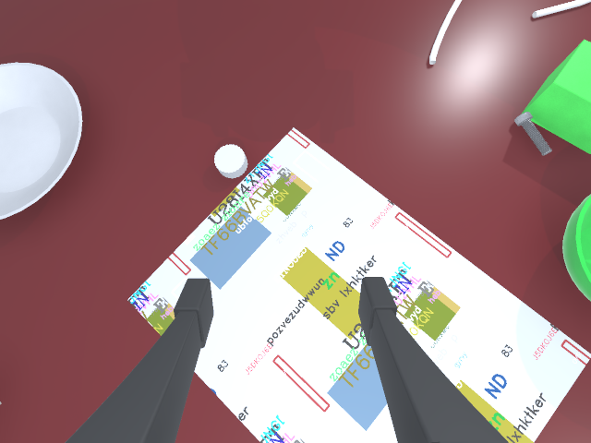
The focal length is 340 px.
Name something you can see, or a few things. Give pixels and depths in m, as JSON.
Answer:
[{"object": "bolt", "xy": [533, 132], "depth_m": 0.292}, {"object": "plate", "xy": [34, 133], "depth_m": 0.332}, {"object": "cap", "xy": [231, 161], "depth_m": 0.300}, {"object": "block", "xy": [567, 100], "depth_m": 0.267}]

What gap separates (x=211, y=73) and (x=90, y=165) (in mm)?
146

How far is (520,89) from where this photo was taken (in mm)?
313

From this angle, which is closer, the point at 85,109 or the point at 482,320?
the point at 482,320

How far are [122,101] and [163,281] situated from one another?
188mm

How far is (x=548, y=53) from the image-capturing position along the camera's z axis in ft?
1.053

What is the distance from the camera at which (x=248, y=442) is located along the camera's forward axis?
0.253 m

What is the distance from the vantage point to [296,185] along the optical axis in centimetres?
30.3

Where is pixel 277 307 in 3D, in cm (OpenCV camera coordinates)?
(-1.5, 7.0, 27.7)

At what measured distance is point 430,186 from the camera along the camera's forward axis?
11.60 inches

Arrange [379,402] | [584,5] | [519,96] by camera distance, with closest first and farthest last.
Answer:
[379,402] → [519,96] → [584,5]

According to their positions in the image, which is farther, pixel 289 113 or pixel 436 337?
pixel 289 113

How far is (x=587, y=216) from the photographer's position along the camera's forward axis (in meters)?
0.266

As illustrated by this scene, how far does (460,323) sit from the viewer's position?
0.264 m

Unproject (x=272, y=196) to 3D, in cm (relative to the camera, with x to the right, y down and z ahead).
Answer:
(-2.0, -2.2, 30.2)

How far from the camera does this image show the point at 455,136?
0.305 meters

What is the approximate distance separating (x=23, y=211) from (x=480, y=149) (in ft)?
1.371

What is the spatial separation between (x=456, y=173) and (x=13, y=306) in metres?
0.398
